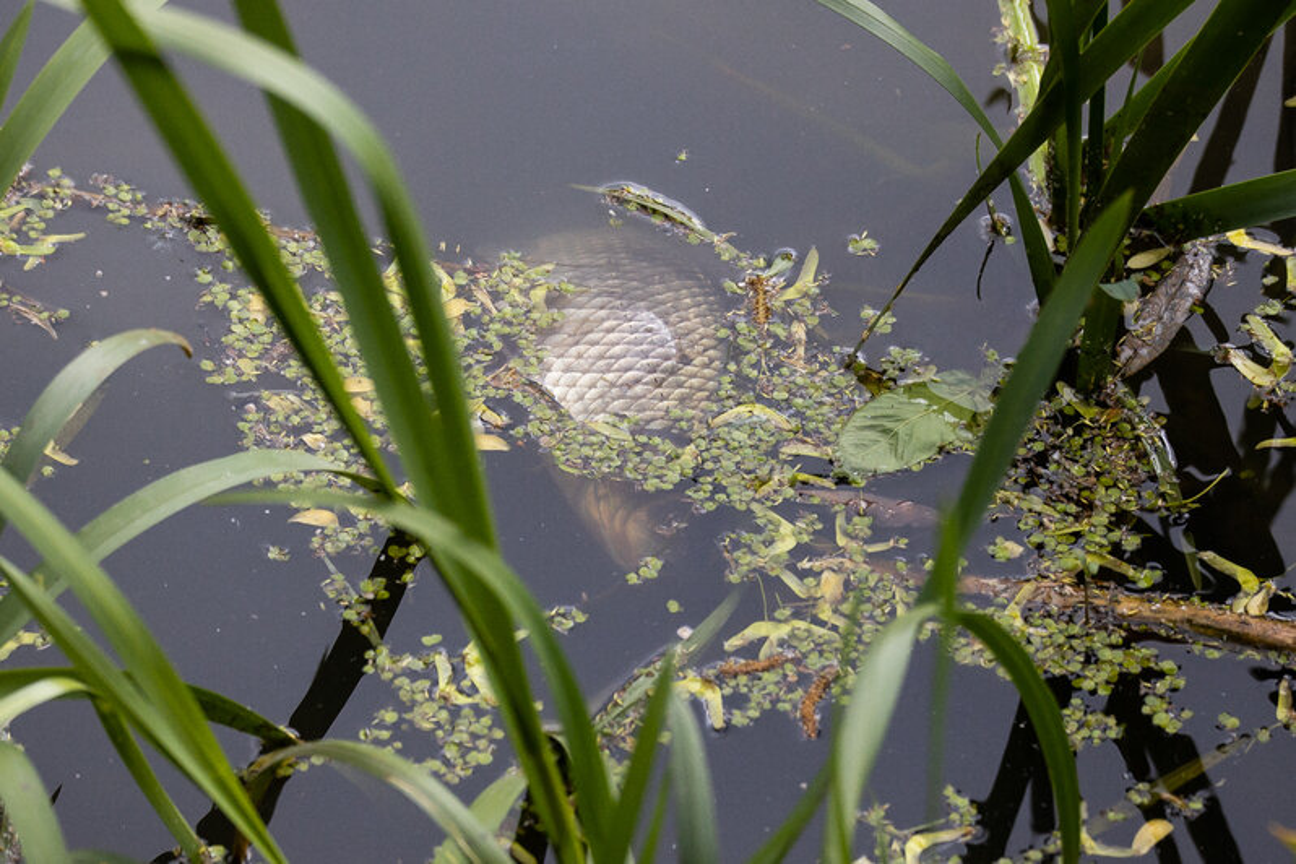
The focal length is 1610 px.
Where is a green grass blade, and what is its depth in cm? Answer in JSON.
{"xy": [1023, 392], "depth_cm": 67.9}
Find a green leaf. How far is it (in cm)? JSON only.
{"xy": [868, 726], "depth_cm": 67.4}
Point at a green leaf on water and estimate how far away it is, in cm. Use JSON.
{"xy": [911, 424], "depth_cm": 106.9}
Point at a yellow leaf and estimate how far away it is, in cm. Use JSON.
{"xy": [754, 413], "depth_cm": 109.6}
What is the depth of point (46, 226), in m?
1.20
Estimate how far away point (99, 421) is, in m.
1.08
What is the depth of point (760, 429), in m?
1.09
